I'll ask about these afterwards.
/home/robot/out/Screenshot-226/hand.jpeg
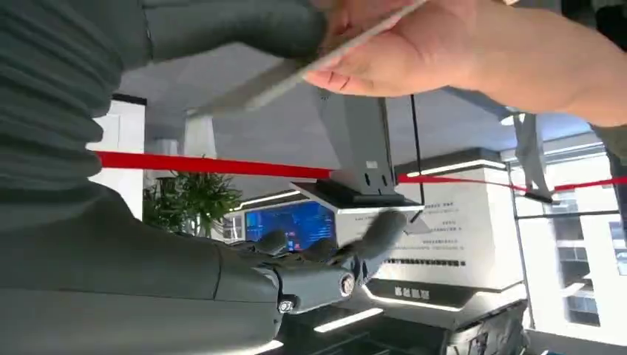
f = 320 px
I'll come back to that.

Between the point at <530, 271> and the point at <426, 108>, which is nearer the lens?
The point at <426, 108>
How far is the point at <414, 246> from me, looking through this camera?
5.71 m
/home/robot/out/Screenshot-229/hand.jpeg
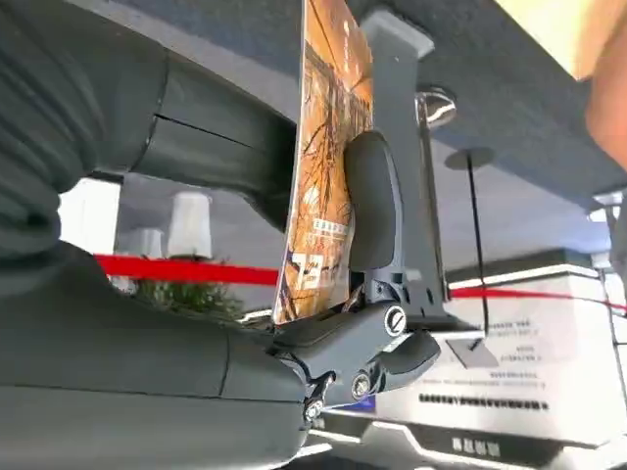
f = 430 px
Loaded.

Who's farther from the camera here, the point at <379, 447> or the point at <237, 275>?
The point at <379, 447>
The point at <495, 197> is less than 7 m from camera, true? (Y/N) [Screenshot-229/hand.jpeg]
Y
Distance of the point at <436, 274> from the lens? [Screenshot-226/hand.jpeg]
5.36 m
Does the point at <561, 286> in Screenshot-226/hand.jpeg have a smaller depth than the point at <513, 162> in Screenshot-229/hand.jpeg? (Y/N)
N
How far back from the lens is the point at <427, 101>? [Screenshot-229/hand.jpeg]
1.84 m
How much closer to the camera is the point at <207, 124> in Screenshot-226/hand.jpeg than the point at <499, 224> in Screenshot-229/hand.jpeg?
1.02 m
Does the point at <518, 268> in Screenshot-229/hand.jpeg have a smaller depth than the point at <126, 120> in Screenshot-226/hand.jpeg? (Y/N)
N
